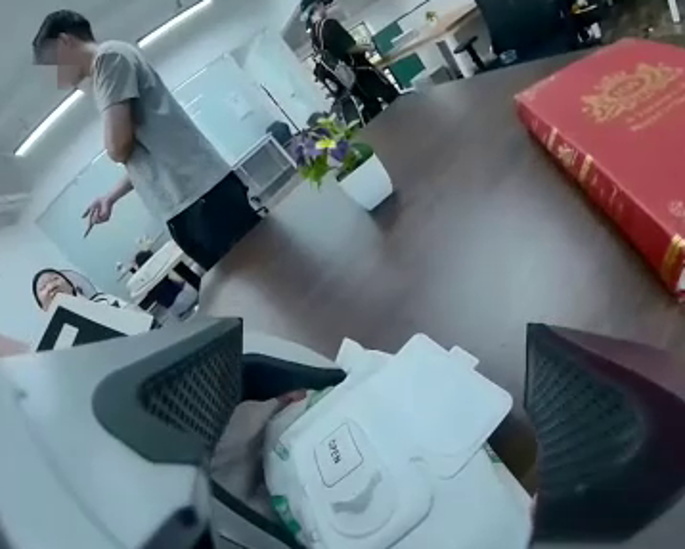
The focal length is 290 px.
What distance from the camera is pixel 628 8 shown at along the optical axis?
121.0cm

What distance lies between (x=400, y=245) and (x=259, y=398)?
21.2 centimetres

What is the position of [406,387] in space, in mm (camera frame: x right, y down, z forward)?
(39, 74, 188)

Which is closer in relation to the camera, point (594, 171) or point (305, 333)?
point (594, 171)

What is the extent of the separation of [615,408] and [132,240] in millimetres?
5435

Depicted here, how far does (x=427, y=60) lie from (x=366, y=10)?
2658 millimetres

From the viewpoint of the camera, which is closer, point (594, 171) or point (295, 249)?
point (594, 171)

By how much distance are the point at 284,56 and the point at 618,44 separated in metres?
6.062

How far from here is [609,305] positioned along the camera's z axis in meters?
0.144

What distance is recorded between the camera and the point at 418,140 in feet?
1.611

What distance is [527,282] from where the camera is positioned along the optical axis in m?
0.197

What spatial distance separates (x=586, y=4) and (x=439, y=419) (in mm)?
2433

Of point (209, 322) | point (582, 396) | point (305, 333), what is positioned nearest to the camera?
point (582, 396)

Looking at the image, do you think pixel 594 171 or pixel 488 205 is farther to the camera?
pixel 488 205

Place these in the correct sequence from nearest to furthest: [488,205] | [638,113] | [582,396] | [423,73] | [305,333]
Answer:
[582,396], [638,113], [488,205], [305,333], [423,73]

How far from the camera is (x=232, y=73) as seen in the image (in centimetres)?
439.4

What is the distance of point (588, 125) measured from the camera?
167 mm

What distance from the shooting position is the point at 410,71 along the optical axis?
308.0cm

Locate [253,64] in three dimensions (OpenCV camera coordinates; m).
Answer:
(-1.836, -3.831, 4.459)

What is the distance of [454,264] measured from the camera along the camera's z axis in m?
0.260

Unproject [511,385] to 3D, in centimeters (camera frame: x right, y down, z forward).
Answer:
(10.2, 7.5, 16.8)

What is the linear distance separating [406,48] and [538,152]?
235.2 cm

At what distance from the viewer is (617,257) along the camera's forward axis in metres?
0.151
